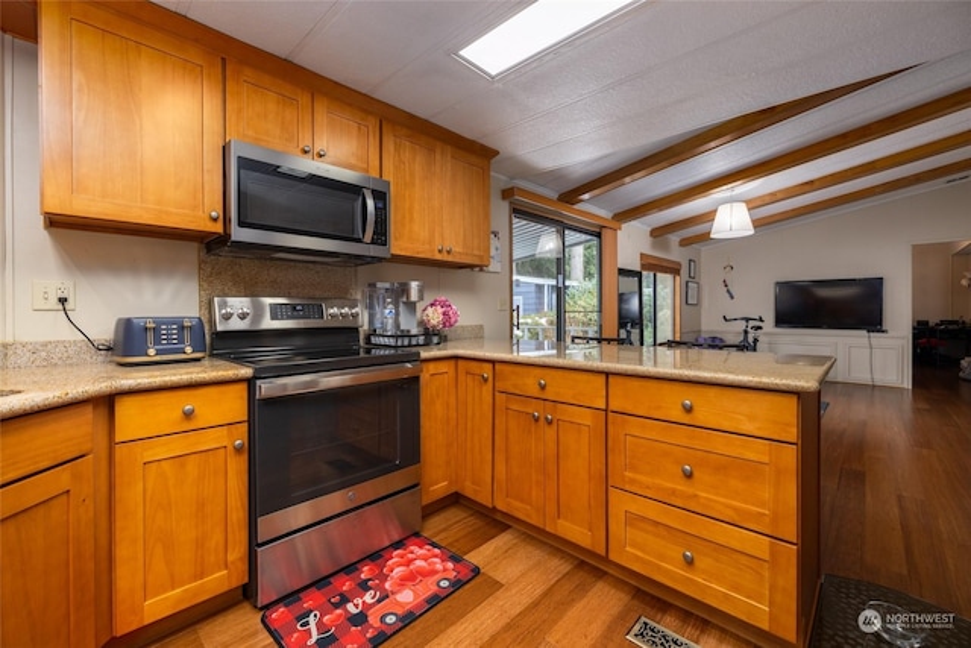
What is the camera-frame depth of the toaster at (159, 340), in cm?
152.7
